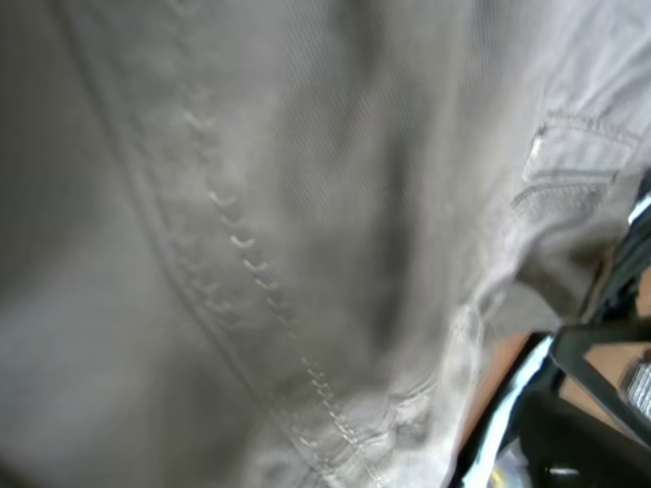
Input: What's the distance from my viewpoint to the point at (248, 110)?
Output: 0.093m
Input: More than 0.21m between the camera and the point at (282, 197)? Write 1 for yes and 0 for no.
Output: 0
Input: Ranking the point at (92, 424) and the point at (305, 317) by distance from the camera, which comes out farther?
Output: the point at (305, 317)
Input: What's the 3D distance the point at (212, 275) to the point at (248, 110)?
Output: 0.039m
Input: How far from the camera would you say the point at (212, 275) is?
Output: 0.104m
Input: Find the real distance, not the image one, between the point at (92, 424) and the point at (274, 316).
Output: 0.052m
